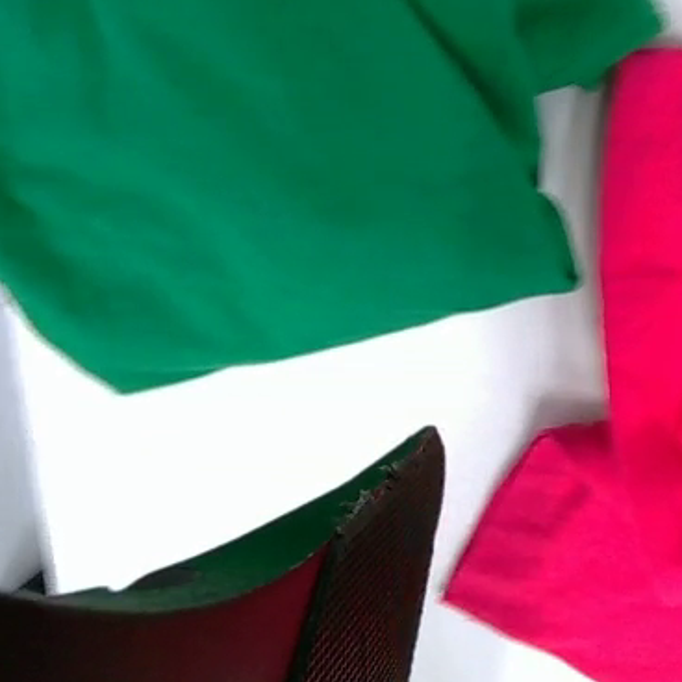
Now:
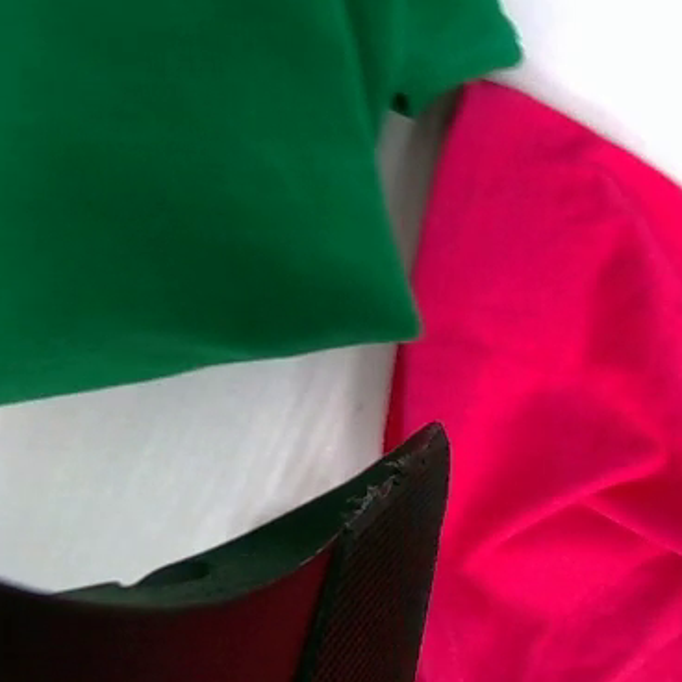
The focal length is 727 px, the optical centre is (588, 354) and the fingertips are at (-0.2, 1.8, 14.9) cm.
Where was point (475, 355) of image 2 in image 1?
[667, 280]
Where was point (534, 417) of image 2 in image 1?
out of view
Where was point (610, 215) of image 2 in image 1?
out of view
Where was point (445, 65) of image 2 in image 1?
[588, 60]
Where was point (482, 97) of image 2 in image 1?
[640, 64]
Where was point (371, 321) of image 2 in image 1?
[533, 283]
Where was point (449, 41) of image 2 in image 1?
[587, 36]
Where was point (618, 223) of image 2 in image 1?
out of view
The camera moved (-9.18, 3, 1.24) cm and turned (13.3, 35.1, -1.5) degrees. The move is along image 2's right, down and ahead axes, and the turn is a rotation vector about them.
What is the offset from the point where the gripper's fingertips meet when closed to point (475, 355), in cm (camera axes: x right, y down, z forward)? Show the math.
In image 1: (667, 280)
Lens distortion: small
Without the rotation = (667, 280) rotated by (-13.3, -35.1, 1.5) degrees = (184, 453)
Shift in x = 184 - 475 = -291 px
Pixels from centre = 184 - 588 = -404 px
Depth = (focal length * move right - pixels from centre * move ahead) / shift = (727 * (-9.18) - (-404) * 1.24) / (-291) = (-6673.86 - (-500.96)) / (-291) = -6172.9 / (-291) = 21.2 cm
Right of the camera = (x - centre x) * depth / focal length = (475 - 588) * 21.2 / 727 = -3.3 cm
Down from the camera = (y - centre y) * depth / focal length = (355 - 354) * 21.2 / 727 = 0.0 cm
From the fingertips = (right, down, depth) - fingertips = (-3.3, 0.0, 21.2) - (-0.2, 1.8, 14.9) = (-3.1, -1.8, 6.3) cm
Between the fingers? no
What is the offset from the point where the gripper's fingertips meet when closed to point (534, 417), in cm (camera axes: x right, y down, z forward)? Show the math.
In image 1: out of view, so can't triangulate
Estimated depth ≈ 22.5 cm
Right of the camera = (x - centre x) * depth / focal length = (534 - 588) * 22.5 / 727 = -1.7 cm
Down from the camera = (y - centre y) * depth / focal length = (417 - 354) * 22.5 / 727 = 1.9 cm
From the fingertips = (right, down, depth) - fingertips = (-1.7, 1.9, 22.5) - (-0.2, 1.8, 14.9) = (-1.5, 0.1, 7.6) cm
Between the fingers? no
